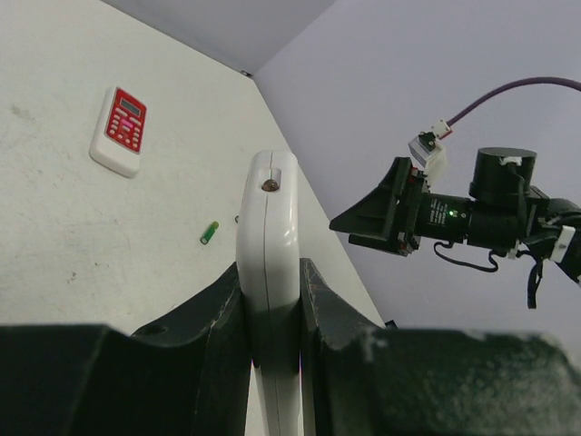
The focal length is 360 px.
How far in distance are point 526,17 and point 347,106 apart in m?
0.381

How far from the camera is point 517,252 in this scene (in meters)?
0.395

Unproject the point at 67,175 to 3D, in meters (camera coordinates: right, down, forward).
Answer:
(-0.218, -0.046, 0.349)

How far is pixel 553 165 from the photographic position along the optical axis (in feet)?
2.222

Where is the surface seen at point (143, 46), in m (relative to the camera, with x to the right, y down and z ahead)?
(-0.238, -0.288, 0.582)

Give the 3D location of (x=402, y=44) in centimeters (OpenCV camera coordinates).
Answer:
(25.4, -39.5, 79.0)

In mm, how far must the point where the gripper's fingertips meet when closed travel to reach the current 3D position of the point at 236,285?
46

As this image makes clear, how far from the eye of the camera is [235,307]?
3.59 inches

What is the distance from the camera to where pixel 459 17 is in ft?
2.401

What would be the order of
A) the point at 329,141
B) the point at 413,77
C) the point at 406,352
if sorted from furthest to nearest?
the point at 329,141
the point at 413,77
the point at 406,352

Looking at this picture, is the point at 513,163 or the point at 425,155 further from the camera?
the point at 425,155

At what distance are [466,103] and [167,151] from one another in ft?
2.002

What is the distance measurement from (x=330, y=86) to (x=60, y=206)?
707mm

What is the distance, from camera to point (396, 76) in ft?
2.625

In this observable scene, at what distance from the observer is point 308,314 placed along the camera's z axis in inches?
3.38

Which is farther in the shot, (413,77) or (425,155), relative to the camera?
(413,77)

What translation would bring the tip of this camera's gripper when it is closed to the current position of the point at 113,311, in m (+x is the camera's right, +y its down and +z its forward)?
(-0.152, 0.063, 0.169)

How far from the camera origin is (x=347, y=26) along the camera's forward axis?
2.776 feet

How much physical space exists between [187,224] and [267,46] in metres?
0.634

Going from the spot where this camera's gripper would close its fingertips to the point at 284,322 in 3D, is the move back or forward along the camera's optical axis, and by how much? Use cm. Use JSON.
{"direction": "back", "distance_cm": 7.0}

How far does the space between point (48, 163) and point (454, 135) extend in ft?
2.382

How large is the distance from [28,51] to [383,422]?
504 millimetres

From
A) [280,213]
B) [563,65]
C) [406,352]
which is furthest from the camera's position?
[563,65]

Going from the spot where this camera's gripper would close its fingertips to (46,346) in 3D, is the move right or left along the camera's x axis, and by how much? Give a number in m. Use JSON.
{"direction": "left", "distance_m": 0.017}

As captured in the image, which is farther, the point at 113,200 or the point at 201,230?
the point at 201,230

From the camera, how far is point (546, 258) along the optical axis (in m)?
0.375

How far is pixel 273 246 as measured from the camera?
0.090 m
